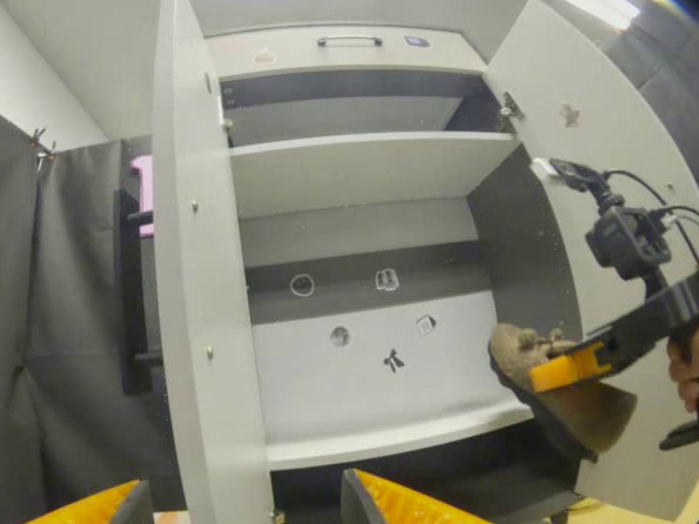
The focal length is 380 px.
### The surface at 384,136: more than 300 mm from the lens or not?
Yes.

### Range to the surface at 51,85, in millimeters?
1860

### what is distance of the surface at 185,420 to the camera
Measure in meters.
0.154

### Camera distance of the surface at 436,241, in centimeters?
79.7

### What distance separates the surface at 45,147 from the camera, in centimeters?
111.1

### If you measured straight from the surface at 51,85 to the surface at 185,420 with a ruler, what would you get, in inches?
122.7

